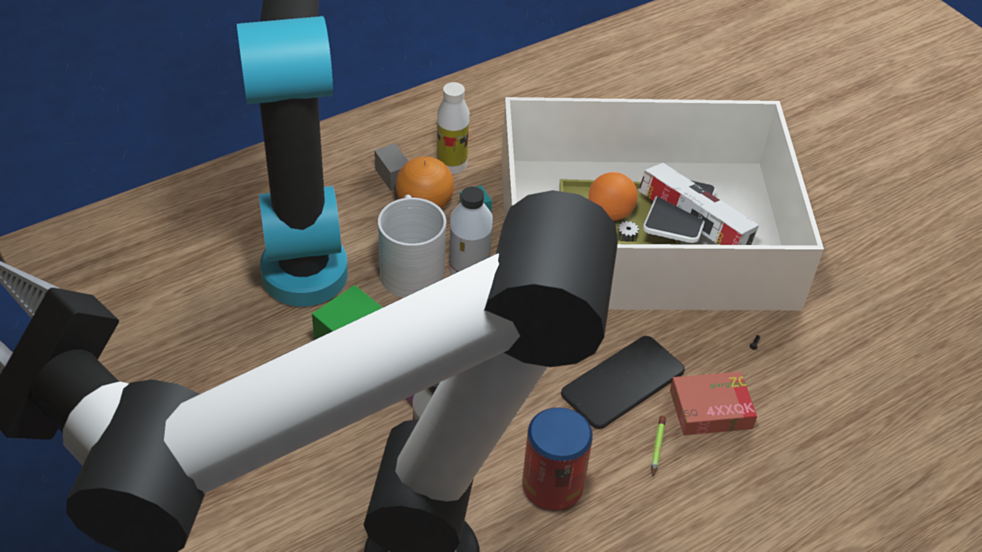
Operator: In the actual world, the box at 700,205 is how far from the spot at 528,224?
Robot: 0.78 metres.
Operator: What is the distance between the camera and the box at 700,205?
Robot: 1.72 metres.
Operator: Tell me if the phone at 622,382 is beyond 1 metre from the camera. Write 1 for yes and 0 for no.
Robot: 1
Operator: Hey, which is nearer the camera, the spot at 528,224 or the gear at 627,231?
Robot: The spot at 528,224.
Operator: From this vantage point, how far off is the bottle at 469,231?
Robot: 1.62 metres.
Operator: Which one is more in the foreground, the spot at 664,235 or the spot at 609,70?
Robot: The spot at 664,235.
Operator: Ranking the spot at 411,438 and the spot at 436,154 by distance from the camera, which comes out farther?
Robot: The spot at 436,154.
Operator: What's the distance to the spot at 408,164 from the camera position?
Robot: 1.75 metres.
